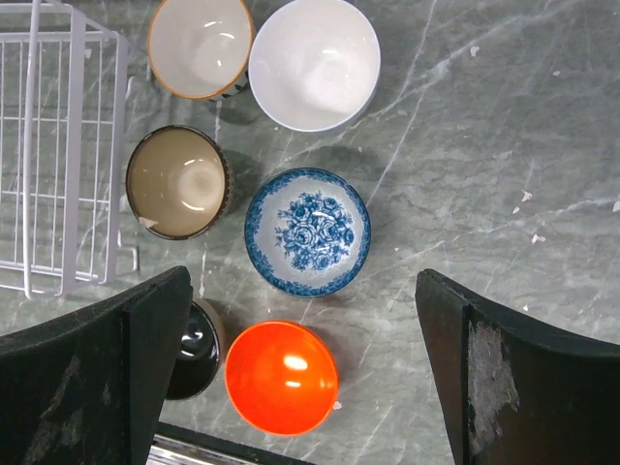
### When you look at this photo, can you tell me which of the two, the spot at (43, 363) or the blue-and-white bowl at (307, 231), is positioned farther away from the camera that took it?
blue-and-white bowl at (307, 231)

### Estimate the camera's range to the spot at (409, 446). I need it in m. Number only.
0.395

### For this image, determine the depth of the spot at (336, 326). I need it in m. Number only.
0.406

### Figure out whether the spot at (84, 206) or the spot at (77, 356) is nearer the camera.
spot at (77, 356)

